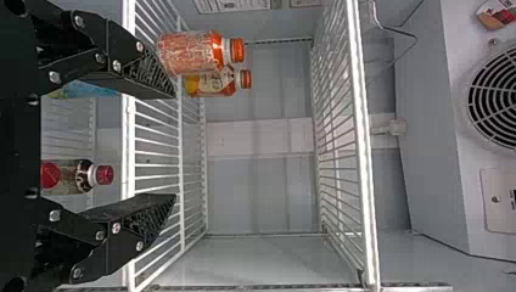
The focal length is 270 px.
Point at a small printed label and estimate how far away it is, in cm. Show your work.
Pixel: (500, 197)
Opposite edges: (497, 169), (497, 231)
Size in pixels = 231 - 169 = 62 px
Actual size ~ 9.6 cm
Depth = focal length * actual size / size in pixels = 270 * 9.6 / 62 = 41.8 cm
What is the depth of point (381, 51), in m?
0.653
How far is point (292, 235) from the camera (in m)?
0.591
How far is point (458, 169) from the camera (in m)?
0.434
